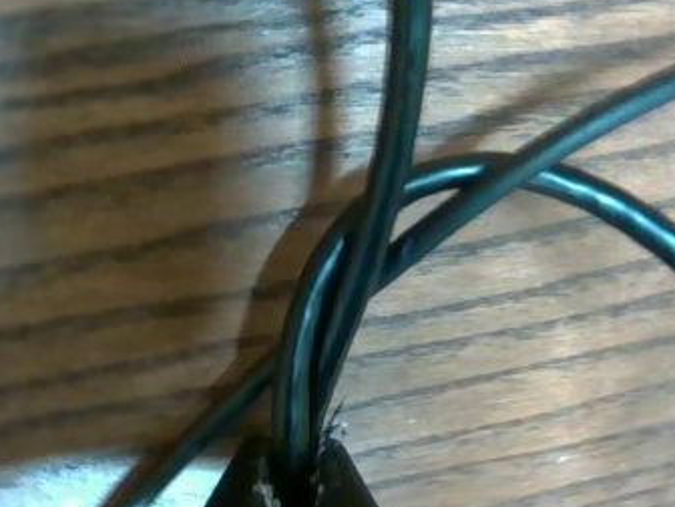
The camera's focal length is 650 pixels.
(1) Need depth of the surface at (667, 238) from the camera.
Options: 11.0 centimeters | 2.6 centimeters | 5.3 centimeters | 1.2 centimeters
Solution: 11.0 centimeters
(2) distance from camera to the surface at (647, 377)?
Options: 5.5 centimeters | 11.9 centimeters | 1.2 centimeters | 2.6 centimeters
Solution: 11.9 centimeters
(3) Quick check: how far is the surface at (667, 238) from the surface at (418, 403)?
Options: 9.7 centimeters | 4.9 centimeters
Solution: 4.9 centimeters
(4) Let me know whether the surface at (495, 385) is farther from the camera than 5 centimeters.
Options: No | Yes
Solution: Yes
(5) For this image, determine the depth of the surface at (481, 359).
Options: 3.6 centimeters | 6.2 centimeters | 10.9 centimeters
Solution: 10.9 centimeters
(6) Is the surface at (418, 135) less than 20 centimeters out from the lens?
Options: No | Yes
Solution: Yes
